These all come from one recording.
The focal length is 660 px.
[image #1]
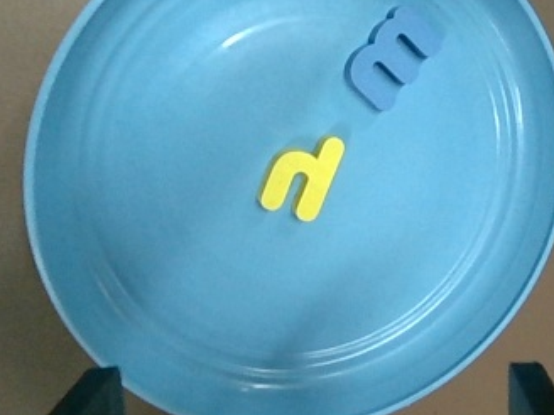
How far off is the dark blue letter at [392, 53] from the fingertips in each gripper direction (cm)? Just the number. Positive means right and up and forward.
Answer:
(2.3, 8.1, 8.9)
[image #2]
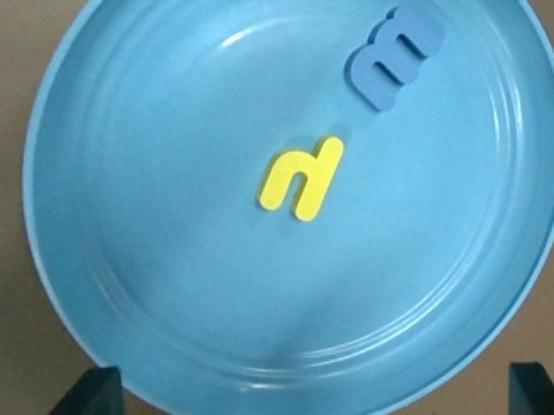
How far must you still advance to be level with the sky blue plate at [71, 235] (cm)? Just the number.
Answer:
5.6
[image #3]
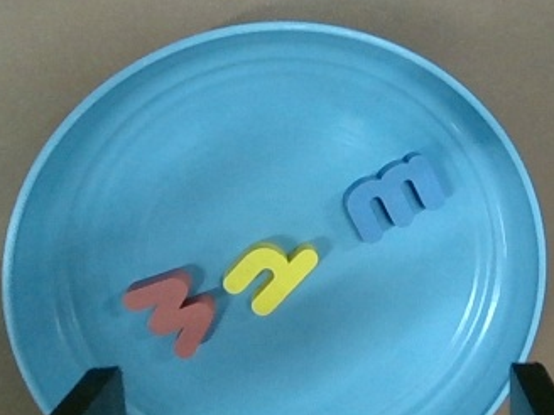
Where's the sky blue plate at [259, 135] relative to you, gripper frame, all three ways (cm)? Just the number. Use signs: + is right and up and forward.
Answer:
(-2.7, 5.0, 8.9)
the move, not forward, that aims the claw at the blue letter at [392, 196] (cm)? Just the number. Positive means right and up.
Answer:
(2.4, 2.6)
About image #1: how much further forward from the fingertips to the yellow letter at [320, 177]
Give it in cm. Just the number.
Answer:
8.3
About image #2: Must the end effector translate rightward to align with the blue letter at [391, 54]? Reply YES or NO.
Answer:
YES
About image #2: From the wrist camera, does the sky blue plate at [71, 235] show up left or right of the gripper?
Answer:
left
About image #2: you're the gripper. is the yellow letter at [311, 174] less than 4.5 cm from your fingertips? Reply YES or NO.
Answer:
NO
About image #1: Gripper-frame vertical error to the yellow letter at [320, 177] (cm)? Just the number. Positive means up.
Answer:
3.5
